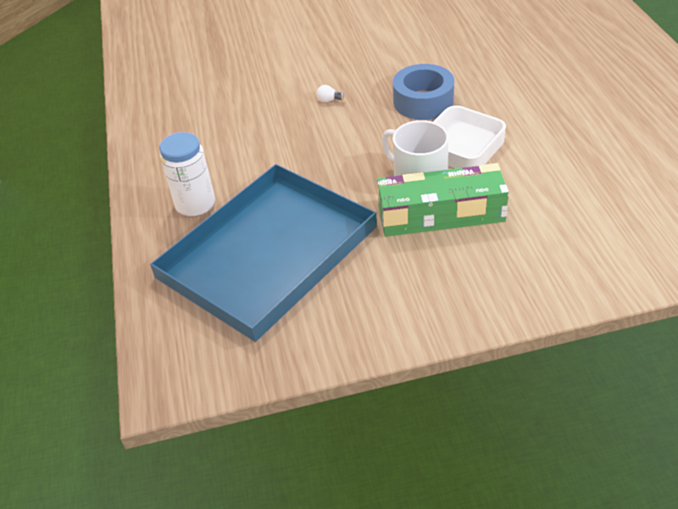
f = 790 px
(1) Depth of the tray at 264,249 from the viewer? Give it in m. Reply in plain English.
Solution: Depth: 1.27 m.
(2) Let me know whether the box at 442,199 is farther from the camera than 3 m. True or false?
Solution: false
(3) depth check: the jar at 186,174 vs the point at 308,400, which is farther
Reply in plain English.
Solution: The jar at 186,174, it's more distant.
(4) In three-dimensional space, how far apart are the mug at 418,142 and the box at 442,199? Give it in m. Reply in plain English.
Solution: Approximately 0.16 m.
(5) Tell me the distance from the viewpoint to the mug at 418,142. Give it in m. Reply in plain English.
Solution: Depth: 1.35 m.
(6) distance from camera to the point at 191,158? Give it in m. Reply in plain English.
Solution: Roughly 1.26 m.
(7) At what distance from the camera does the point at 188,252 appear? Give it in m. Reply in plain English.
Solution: 1.28 m from the camera.
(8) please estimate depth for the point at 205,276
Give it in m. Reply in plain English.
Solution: It's about 1.24 m away.
